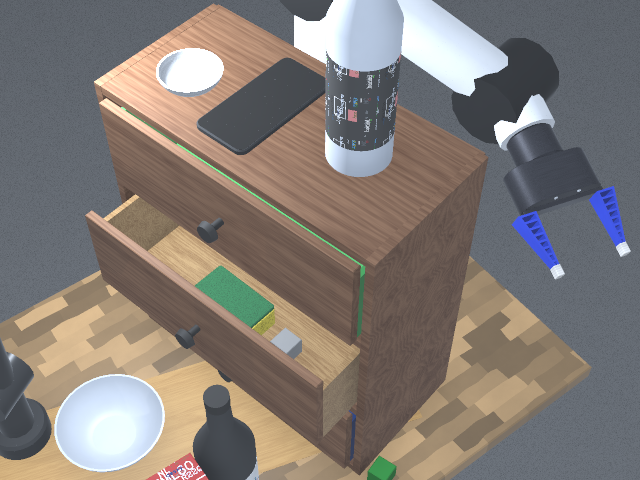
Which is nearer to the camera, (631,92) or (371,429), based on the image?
(371,429)

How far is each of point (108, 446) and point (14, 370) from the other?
0.188 meters

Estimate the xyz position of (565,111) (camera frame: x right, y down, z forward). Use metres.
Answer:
(0.699, -0.366, 2.719)

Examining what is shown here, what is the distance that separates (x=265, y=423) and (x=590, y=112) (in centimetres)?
169.6

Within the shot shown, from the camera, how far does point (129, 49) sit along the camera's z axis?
2.892 metres

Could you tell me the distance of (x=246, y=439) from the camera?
114.4cm

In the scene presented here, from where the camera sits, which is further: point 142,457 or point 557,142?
point 142,457

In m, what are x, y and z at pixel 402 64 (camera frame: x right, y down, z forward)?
(0.246, -0.524, 2.850)

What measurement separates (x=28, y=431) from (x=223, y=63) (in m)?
0.590

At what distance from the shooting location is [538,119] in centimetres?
122.2

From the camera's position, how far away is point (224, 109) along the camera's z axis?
3.643 feet

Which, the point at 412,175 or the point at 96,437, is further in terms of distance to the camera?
the point at 96,437

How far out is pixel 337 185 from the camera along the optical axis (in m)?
1.045

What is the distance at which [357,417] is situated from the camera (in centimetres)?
122.4

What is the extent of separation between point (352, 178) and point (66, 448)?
1.961ft

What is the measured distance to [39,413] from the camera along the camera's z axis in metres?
1.360

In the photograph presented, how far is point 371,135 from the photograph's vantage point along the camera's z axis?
100.6cm
